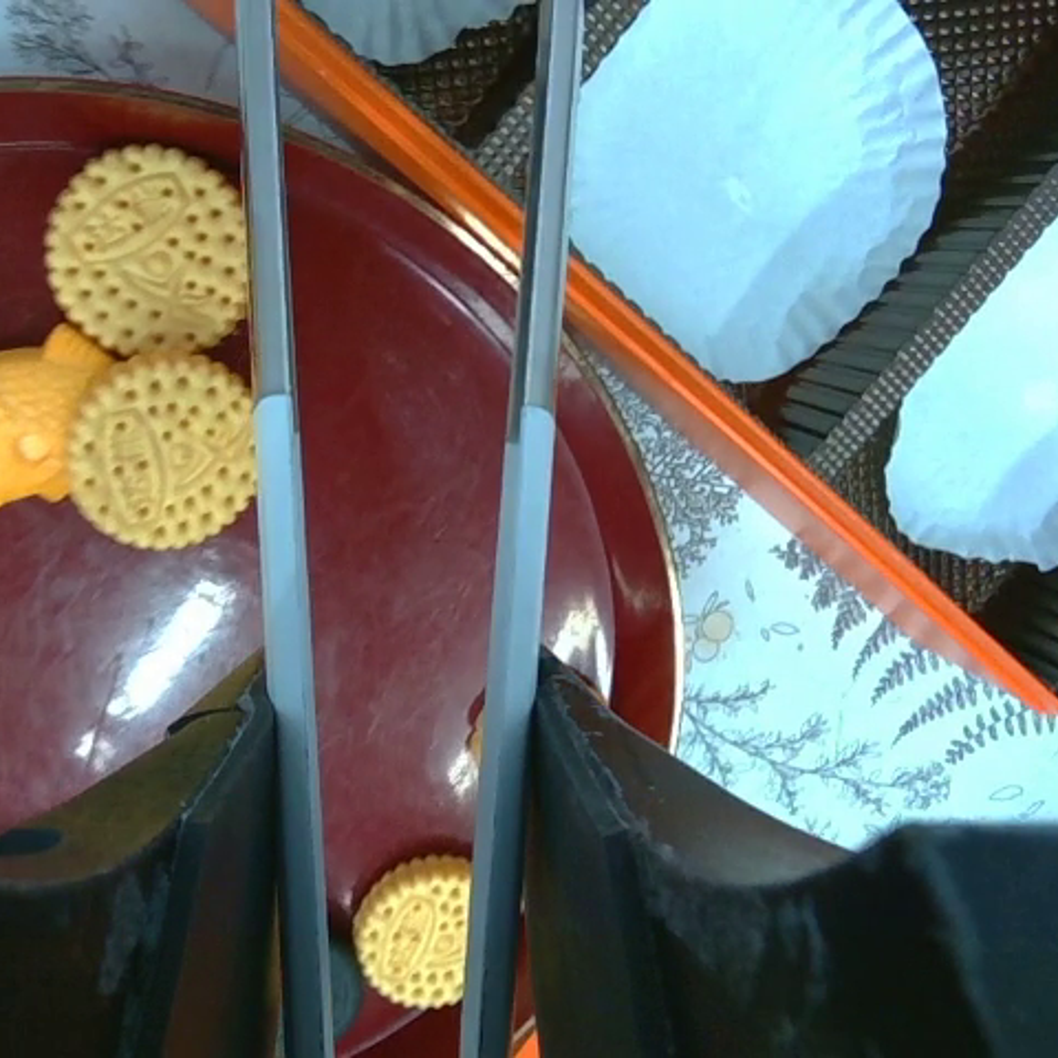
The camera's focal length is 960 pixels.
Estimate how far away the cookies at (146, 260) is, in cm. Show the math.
Actual span ≈ 4.5 cm
Edges: (136, 145), (155, 349)
Apparent span = sqrt((155 - 136)^2 + (349 - 145)^2) = 205 px
Depth = focal length * actual span / apparent span = 960 * 4.5 / 205 = 21.1 cm
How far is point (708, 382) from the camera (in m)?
0.202
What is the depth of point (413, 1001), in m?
0.284
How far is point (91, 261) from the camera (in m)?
0.214
